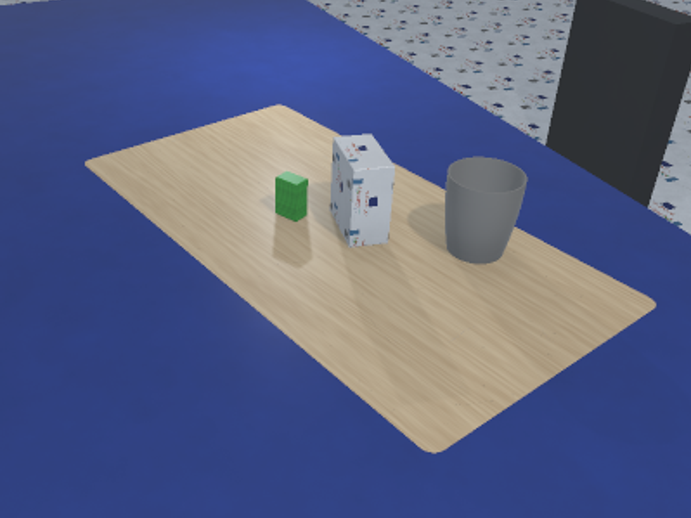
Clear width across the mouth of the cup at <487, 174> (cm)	7.9
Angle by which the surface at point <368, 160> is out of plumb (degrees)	89
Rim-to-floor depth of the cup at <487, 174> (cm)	8.9
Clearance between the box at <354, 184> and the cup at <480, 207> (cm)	5.6
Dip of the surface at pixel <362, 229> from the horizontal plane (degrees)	90
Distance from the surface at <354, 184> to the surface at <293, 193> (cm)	9.5
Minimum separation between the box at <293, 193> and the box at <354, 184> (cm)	3.0
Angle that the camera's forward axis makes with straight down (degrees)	56
